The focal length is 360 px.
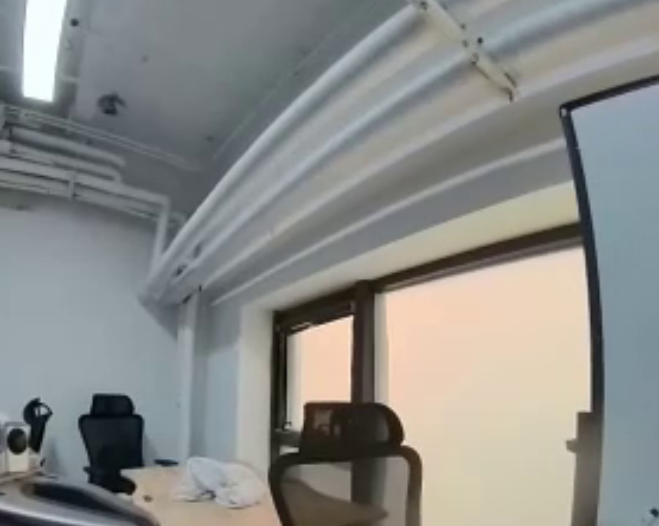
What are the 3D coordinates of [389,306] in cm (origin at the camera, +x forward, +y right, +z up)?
(186.6, 31.5, -22.1)

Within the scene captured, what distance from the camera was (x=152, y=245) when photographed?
313.5cm

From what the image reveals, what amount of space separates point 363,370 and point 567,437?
40.34 inches

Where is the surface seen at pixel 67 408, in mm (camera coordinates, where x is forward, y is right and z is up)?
(2278, -2029, -944)

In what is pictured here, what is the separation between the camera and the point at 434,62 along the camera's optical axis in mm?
994

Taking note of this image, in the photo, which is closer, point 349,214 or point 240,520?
point 240,520

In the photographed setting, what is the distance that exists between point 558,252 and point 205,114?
2461 millimetres

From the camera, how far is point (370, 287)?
1.92 m

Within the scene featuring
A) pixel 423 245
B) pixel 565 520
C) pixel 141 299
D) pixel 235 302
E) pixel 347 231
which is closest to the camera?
pixel 565 520

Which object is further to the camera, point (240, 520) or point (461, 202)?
point (461, 202)

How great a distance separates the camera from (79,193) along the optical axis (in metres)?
2.67

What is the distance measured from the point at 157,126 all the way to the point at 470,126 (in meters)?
2.41

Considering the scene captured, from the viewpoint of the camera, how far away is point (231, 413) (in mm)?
2274

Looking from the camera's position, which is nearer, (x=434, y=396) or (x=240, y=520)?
(x=240, y=520)

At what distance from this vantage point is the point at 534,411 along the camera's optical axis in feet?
3.65

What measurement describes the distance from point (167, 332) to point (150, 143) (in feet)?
5.11

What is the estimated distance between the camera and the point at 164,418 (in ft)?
8.81

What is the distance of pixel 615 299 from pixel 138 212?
326.5 cm

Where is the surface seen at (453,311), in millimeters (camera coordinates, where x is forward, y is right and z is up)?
(1539, 552, -197)

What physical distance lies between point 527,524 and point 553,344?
2.303 feet

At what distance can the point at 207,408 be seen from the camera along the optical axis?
8.559 ft

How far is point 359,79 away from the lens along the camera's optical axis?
0.99 m

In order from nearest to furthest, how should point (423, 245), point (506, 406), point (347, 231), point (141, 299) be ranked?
point (506, 406) → point (423, 245) → point (347, 231) → point (141, 299)
